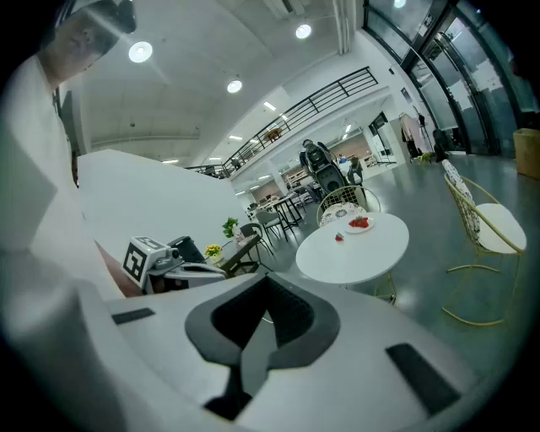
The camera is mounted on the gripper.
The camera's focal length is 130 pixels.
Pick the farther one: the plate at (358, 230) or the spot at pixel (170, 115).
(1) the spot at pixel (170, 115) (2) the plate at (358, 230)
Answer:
1
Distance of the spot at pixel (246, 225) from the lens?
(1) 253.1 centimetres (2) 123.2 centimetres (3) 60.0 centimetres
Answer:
1
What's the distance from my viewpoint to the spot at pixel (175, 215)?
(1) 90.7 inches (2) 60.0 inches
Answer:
1
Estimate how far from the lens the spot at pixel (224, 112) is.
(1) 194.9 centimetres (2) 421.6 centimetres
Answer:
2
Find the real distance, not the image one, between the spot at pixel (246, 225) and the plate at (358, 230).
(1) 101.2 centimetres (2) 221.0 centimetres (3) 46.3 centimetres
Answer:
2
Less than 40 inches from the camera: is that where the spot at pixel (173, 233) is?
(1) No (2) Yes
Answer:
1
